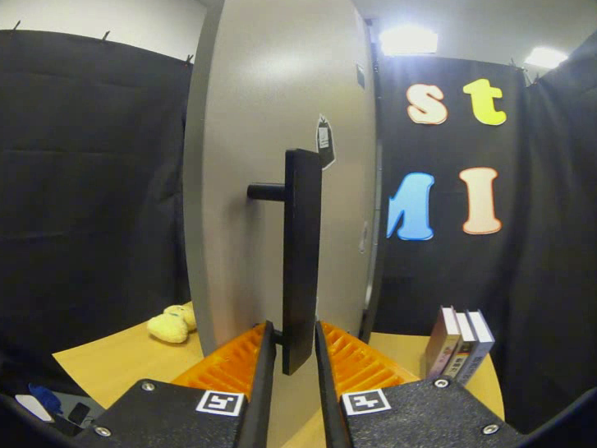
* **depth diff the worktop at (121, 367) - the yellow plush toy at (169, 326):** -17.9 cm
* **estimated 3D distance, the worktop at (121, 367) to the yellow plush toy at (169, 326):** 21.9 cm
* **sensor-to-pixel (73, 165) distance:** 76.0 cm
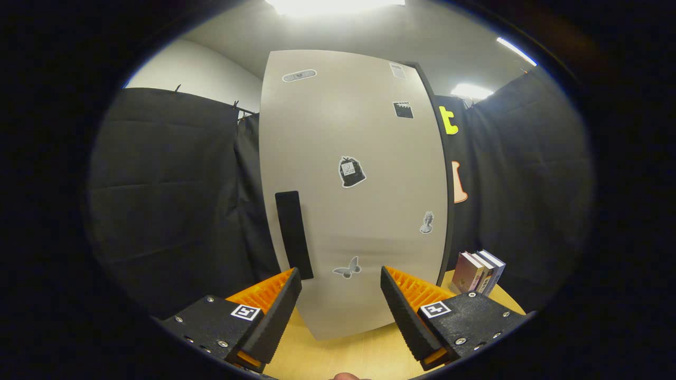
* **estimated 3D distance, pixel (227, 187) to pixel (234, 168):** 15.3 cm
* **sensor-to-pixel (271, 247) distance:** 90.9 cm
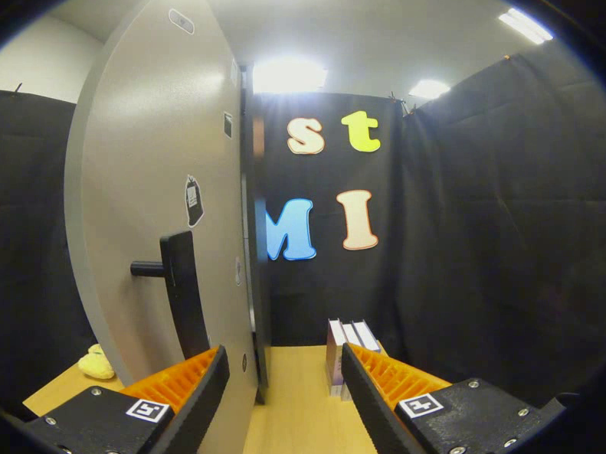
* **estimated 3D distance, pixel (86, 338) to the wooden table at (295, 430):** 108.7 cm
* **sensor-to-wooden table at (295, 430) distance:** 40.0 cm
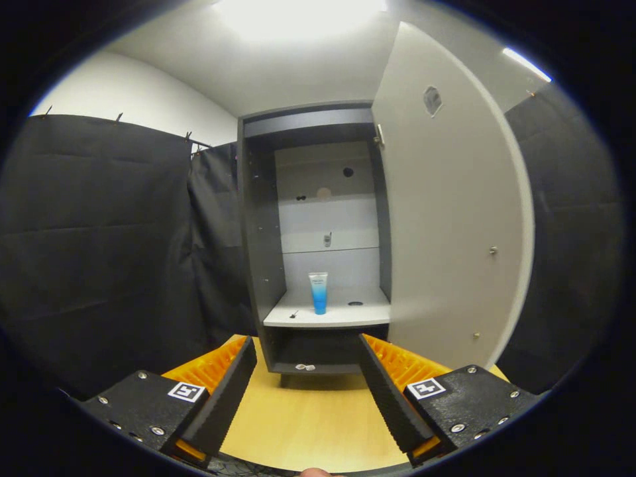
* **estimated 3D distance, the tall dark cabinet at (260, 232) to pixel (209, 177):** 83.8 cm
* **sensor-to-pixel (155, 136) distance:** 84.7 cm
